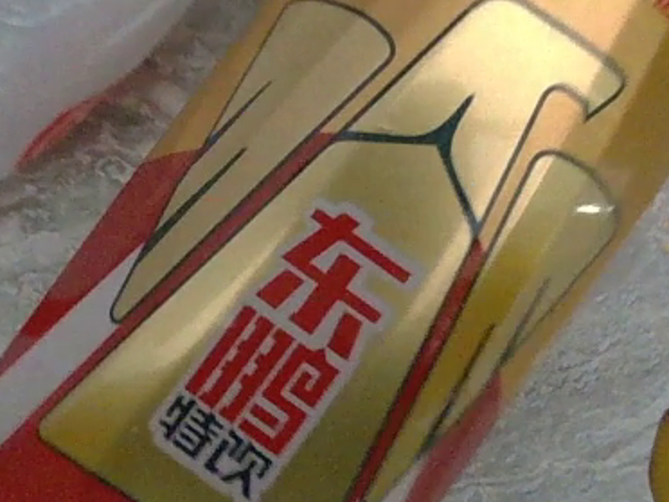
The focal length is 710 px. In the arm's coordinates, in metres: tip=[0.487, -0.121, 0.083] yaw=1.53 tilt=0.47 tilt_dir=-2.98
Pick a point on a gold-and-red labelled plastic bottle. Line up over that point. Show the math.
Gold-and-red labelled plastic bottle: at (428, 204)
Going straight down, the gripper lands at: (302, 453)
Error right in the image ≈ 0.016 m
Error up in the image ≈ 0.033 m
Image right, in the arm's axes = (cos(yaw), sin(yaw)) = (cos(1.53), sin(1.53)) = (0.041, 0.999)
Image up, in the arm's axes = (-sin(yaw), cos(yaw)) = (-0.999, 0.041)
Move = error right × image right + error up × image up = 0.016 × (0.041, 0.999) + 0.033 × (-0.999, 0.041) = (-0.032, 0.017) m
Goal = tip + move = (0.487, -0.121) + (-0.032, 0.017) = (0.455, -0.104) m
Distance to move = √((-0.032)² + 0.017²) = 0.036 m
Lined up to begin with (within 0.02 m)? 0.036 ≥ 0.02, so no
